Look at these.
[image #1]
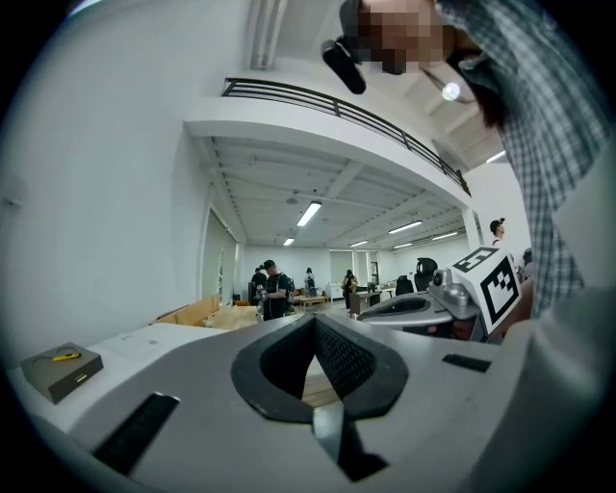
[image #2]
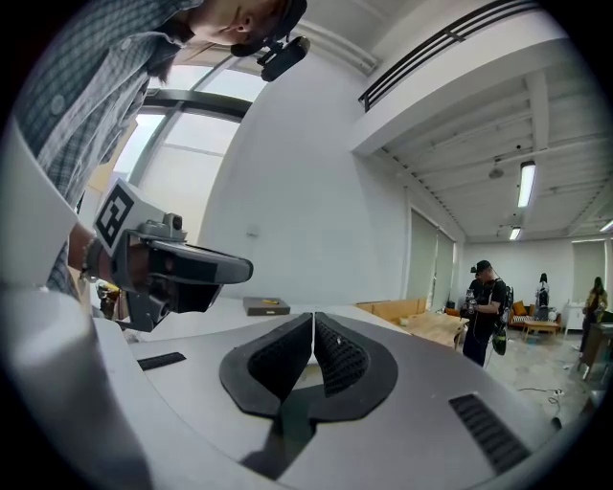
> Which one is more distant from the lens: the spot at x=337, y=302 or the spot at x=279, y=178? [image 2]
The spot at x=337, y=302
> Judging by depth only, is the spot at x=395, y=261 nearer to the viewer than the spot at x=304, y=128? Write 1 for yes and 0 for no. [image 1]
0
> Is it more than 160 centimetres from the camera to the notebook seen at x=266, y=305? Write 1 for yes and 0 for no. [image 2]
0
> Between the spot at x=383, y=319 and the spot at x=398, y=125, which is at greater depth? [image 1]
The spot at x=398, y=125
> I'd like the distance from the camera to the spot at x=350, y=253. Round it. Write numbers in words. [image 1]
Five hundred twenty-two centimetres
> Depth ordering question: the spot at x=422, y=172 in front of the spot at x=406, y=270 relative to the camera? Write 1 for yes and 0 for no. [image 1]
1
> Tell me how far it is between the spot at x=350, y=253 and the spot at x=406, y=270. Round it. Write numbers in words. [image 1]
Two hundred thirteen centimetres
